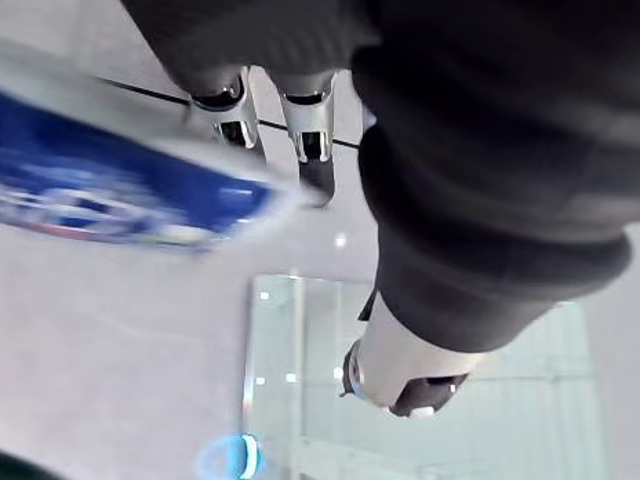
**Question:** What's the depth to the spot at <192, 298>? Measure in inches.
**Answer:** Approx. 16.6 inches

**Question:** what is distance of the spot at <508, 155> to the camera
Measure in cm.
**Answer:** Approx. 6.1 centimetres

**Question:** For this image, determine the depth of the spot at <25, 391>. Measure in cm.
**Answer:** Approx. 34.9 centimetres

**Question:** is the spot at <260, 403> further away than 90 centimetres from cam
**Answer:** No

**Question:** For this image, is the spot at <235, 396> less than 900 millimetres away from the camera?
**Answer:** Yes

